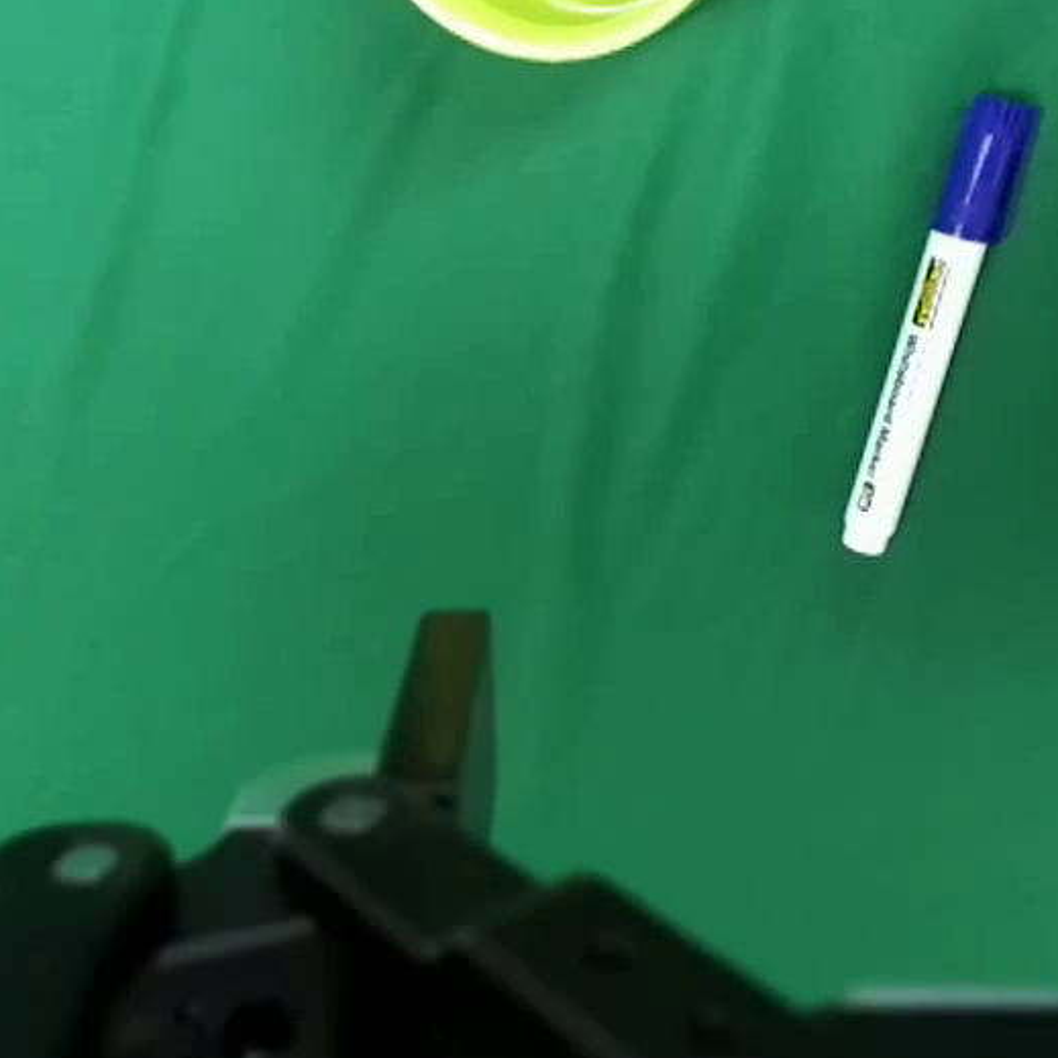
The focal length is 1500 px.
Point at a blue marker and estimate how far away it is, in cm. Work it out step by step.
Position in the image: (999, 125)
Endpoints: (857, 550), (1010, 101)
Span in pixels = √((1010 − 857)² + (550 − 101)²) = 474 px
Real span ≈ 13.1 cm
Depth = focal length × real span / span in pixels = 1500 × 13.1 / 474 = 41.5 cm
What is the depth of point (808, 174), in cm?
41.3
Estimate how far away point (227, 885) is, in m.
0.114
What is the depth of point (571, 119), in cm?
41.6
